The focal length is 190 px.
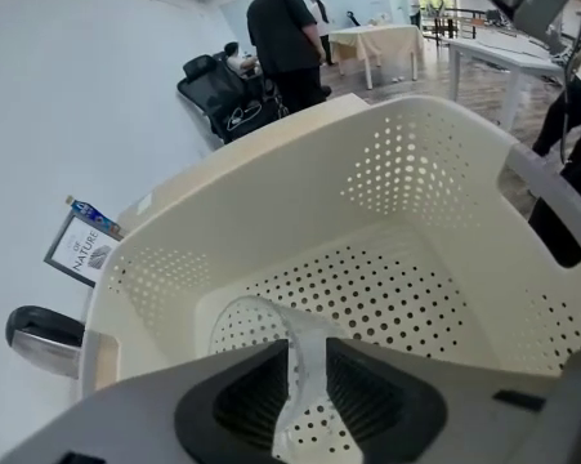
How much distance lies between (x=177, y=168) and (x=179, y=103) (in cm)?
68.0

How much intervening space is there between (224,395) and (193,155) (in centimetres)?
160.9

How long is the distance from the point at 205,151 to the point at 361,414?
1830mm

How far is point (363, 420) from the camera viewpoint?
0.201 ft

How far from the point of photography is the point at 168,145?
3.658ft

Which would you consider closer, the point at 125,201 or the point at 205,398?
the point at 205,398

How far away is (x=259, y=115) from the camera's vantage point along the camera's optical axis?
1475 millimetres

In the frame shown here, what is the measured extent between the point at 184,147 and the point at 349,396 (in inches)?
62.89

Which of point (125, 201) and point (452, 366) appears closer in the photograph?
point (452, 366)

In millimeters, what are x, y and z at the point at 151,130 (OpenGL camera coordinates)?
(-840, 620, -986)

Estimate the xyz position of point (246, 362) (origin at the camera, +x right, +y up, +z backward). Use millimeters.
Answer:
(-18, -52, -68)

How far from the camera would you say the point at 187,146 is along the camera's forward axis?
1309 millimetres

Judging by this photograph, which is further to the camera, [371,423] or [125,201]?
[125,201]

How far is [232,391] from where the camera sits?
0.057m

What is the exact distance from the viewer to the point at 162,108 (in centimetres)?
112.7

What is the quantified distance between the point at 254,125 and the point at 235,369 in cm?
173.0

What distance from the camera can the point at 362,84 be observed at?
7.475 ft

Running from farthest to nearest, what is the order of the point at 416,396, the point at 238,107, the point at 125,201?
the point at 238,107
the point at 125,201
the point at 416,396

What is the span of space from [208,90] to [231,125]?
0.374m

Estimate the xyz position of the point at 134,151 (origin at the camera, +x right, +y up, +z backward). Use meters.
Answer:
(-0.808, 0.428, -0.838)

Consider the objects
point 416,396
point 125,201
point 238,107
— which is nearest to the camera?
point 416,396

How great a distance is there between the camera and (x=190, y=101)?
149.0 centimetres

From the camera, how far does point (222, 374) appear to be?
0.201ft
